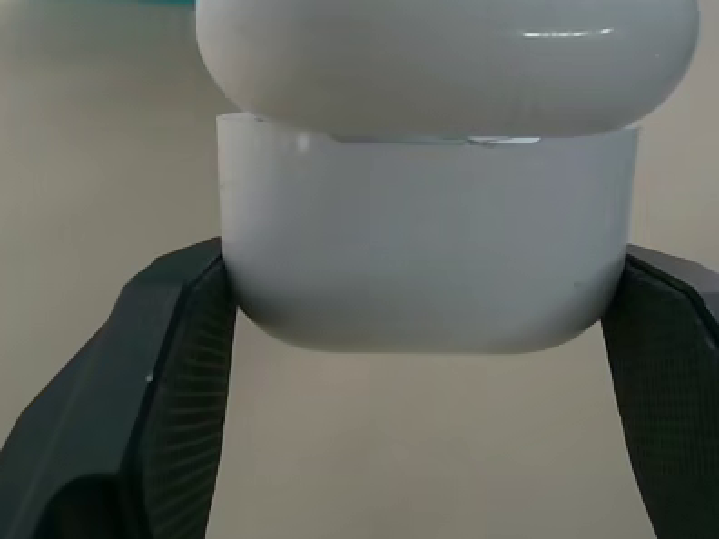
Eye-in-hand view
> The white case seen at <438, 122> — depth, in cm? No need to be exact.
About 7 centimeters.
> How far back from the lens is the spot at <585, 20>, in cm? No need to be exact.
I'd estimate 7 centimeters.
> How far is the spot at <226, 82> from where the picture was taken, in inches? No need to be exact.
Roughly 3 inches from the viewpoint.
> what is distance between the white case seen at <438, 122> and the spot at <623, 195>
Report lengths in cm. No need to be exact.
Estimated: 3 centimeters.
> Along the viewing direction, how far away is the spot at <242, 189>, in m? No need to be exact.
It's roughly 0.08 meters from the lens.
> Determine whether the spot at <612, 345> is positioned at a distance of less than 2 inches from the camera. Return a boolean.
False
